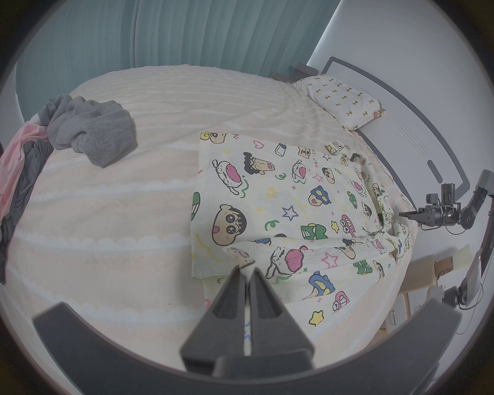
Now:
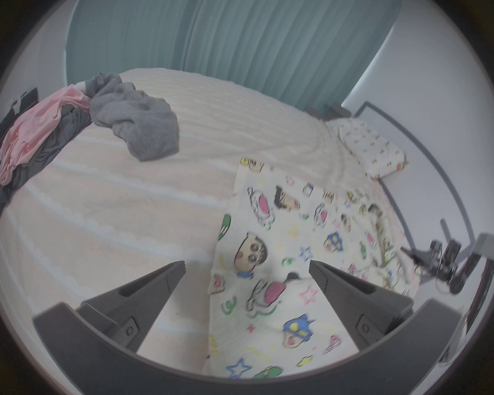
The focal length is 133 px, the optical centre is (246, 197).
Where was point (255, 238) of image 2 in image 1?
[230, 208]
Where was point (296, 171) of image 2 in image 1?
[265, 134]
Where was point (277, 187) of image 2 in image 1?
[245, 153]
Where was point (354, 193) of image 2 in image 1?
[333, 146]
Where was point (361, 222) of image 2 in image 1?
[345, 173]
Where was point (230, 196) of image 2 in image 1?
[196, 174]
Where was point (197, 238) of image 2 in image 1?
[170, 224]
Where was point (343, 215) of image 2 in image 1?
[324, 168]
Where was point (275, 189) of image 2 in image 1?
[243, 156]
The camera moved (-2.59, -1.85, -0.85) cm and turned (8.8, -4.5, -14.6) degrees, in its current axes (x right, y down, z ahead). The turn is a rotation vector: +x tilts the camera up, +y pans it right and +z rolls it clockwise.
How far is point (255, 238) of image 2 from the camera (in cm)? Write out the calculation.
Match in image 1: (230, 208)
Lens distortion: small
Corrected for the turn = (230, 208) rotated by (-8.8, 4.5, 14.6) degrees = (235, 225)
Shift in x = 235 − 255 = -20 px
Pixels from centre = 235 − 246 = -11 px
Depth = (focal length × move right − pixels from centre × move ahead) ÷ shift = (133 × (-2.59) − (-11) × (-0.85)) ÷ (-20) = (-344.47 − 9.35) ÷ (-20) = -353.82 ÷ (-20) = 17.7 cm
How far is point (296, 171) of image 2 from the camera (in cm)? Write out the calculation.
Match in image 1: (265, 134)
Lens distortion: small
Corrected for the turn = (265, 134) rotated by (-8.8, 4.5, 14.6) degrees = (287, 164)
Shift in x = 287 − 296 = -9 px, too small to triangulate
Depth by eye ≈ 31.1 cm
